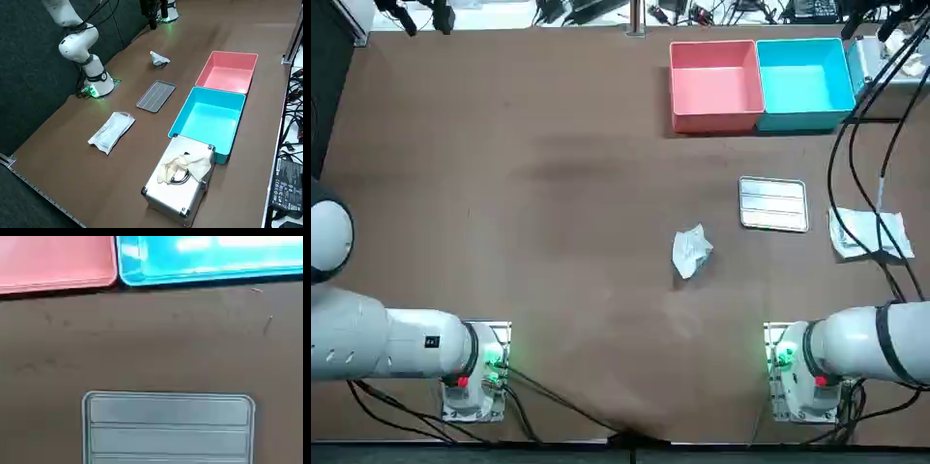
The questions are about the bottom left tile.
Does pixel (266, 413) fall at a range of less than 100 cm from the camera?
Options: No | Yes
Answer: Yes
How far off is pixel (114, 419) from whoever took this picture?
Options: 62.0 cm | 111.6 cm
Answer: 62.0 cm
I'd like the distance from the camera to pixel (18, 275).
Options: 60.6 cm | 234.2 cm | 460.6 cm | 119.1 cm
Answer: 60.6 cm
